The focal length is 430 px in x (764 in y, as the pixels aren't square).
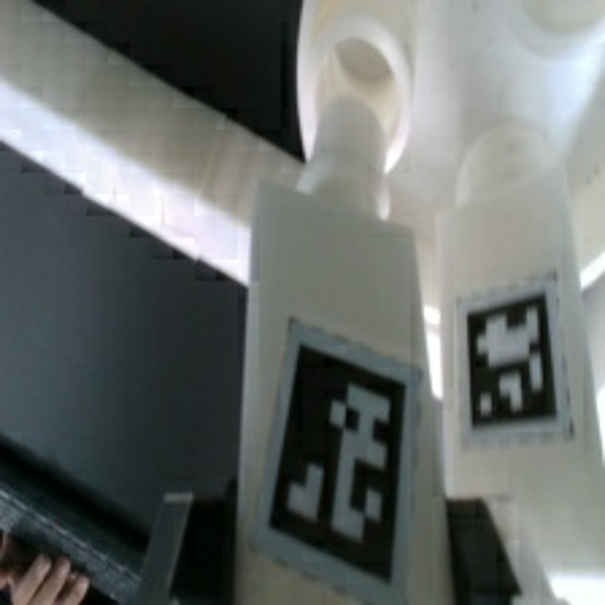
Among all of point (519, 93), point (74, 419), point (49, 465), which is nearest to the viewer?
point (519, 93)

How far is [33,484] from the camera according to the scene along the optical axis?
445 millimetres

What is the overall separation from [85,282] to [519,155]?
245mm

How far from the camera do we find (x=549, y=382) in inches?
4.36

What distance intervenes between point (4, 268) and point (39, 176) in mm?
81

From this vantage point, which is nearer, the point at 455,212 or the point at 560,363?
the point at 560,363

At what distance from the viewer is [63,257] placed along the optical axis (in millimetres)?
262

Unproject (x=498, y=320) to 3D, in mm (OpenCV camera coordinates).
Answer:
(55, 4, 122)

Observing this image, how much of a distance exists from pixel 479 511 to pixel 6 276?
316mm

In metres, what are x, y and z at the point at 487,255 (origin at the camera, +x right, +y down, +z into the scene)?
(0.055, -0.007, 0.130)

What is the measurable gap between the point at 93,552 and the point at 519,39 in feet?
1.58

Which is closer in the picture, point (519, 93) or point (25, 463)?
point (519, 93)

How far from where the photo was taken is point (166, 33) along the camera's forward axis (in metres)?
0.17

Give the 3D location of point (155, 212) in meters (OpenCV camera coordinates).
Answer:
(-0.060, -0.019, 0.170)

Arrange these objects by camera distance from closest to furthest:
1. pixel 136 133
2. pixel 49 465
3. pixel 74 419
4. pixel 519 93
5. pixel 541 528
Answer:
pixel 541 528, pixel 519 93, pixel 136 133, pixel 74 419, pixel 49 465

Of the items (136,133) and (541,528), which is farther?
(136,133)

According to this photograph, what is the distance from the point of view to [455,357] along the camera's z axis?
12.6cm

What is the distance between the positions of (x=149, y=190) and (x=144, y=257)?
83 mm

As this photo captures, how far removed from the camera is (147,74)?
180mm

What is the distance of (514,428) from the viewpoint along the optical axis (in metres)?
0.11

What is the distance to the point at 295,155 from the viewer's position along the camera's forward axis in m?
0.18

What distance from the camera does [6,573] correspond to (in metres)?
0.48

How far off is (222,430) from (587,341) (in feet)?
0.80
